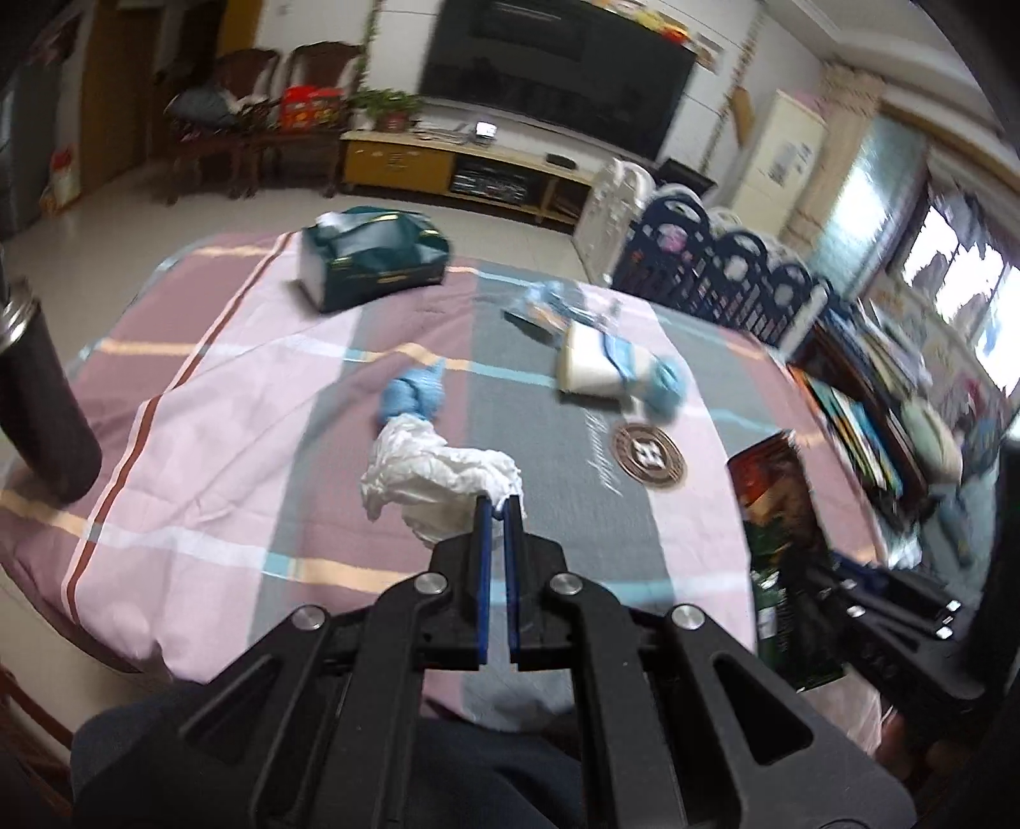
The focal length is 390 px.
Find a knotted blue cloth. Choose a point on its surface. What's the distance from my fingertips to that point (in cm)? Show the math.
Where the fingertips would meet: pixel (492, 512), depth ≈ 13.1 cm
Knotted blue cloth: pixel (415, 393), depth ≈ 27.4 cm
Forward = object depth − fingertip depth = 27.4 − 13.1 = 14.3 cm
Right of the fingertips ≈ -5.5 cm
Down from the fingertips ≈ -4.7 cm
Total distance = √(forward² + right² + down²) = √(14.3² + (-5.5)² + (-4.7)²) = 16.0 cm
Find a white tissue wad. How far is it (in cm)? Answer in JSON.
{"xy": [433, 479], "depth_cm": 12.5}
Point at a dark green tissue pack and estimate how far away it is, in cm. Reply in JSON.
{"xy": [359, 254], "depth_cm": 34.8}
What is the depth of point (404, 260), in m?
0.383
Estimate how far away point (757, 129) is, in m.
1.706
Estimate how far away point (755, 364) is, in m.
0.557
